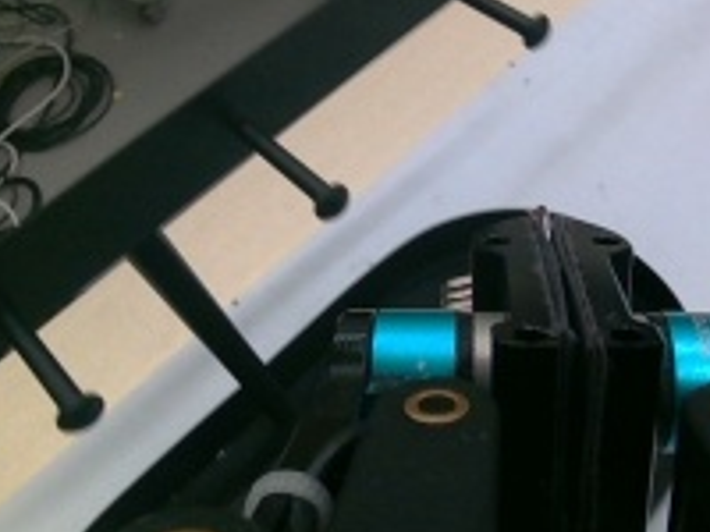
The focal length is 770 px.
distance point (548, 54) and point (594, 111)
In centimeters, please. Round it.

5 centimeters.

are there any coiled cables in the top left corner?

yes, there are

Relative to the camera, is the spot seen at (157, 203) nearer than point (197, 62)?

Yes.

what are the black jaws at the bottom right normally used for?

gripping and picking things up

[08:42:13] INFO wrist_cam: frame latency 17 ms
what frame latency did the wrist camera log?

it logged a frame latency of 17 ms.

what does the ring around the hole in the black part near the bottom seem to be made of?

it looks like it's made of a brassy metal.

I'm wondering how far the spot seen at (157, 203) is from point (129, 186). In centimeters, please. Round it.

1 centimeter.

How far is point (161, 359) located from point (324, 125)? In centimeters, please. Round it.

16 centimeters.

